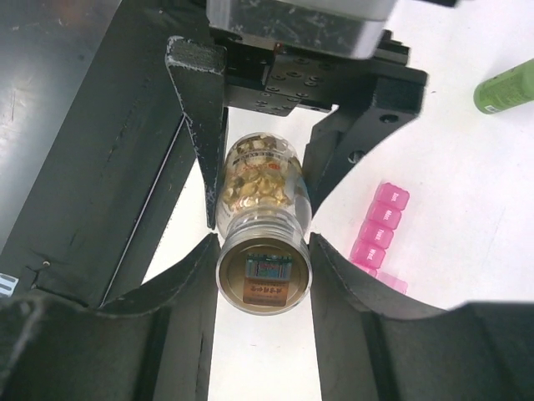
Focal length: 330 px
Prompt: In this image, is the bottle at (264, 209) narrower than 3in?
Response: Yep.

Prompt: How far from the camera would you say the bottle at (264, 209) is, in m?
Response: Roughly 0.151m.

